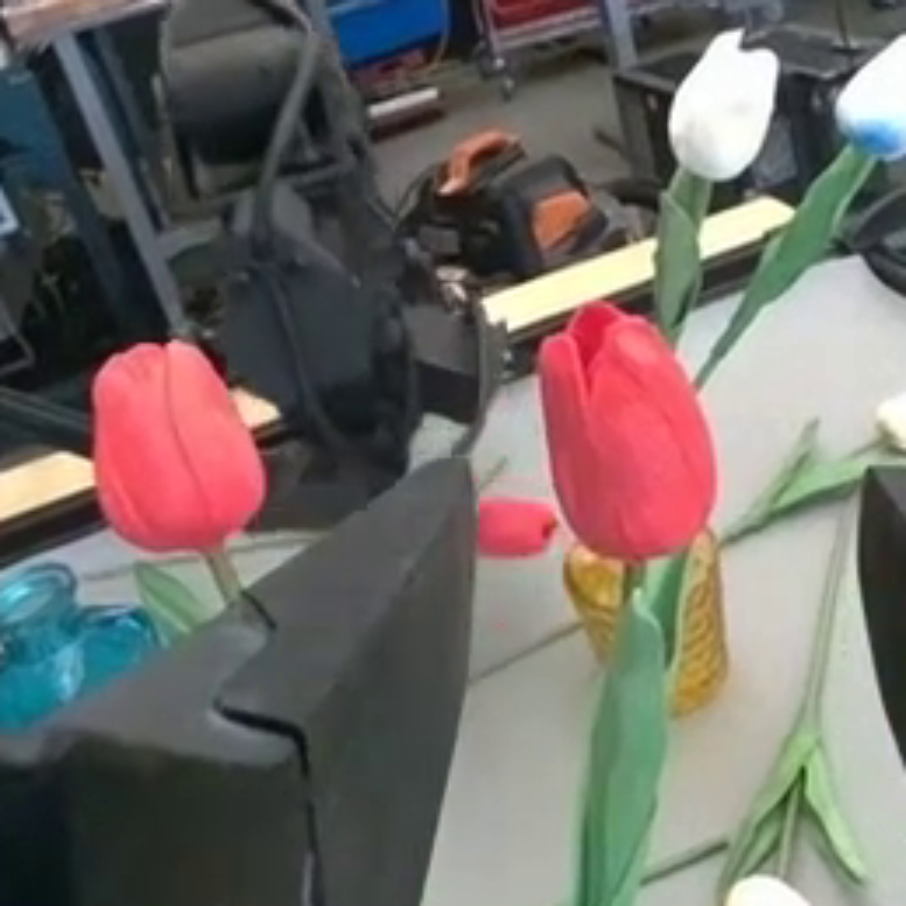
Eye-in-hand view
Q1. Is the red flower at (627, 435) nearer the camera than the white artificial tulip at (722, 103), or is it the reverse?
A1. The red flower.

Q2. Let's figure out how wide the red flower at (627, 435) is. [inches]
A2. 1.1 inches.

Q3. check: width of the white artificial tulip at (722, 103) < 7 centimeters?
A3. Yes.

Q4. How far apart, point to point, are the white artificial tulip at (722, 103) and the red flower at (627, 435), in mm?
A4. 195 millimeters.

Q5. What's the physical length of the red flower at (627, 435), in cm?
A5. 4.4 centimeters.

